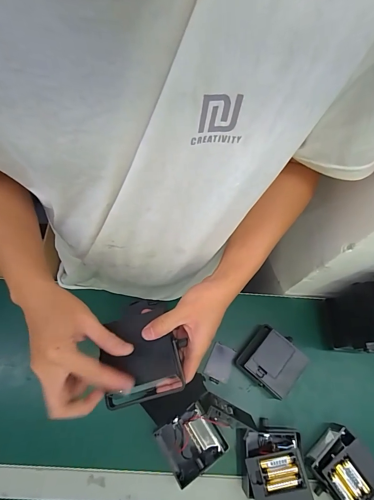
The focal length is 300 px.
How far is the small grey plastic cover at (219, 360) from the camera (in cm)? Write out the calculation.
Endpoints: (227, 346), (213, 382)
Actual size ≈ 6.9 cm
Apparent size = √((227 − 213)² + (382 − 346)²) = 39 px
Depth = focal length × actual size / apparent size = 300 × 6.9 / 39 = 53.1 cm
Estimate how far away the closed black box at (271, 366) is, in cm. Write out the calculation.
Endpoints: (247, 343), (297, 380)
Actual size ≈ 10.7 cm
Apparent size = √((297 − 247)² + (380 − 343)²) = 62 px
Depth = focal length × actual size / apparent size = 300 × 10.7 / 62 = 51.8 cm
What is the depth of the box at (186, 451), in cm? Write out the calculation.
Endpoints: (168, 462), (217, 427)
Actual size ≈ 9.5 cm
Apparent size = √((217 − 168)² + (462 − 427)²) = 60 px
Depth = focal length × actual size / apparent size = 300 × 9.5 / 60 = 47.5 cm
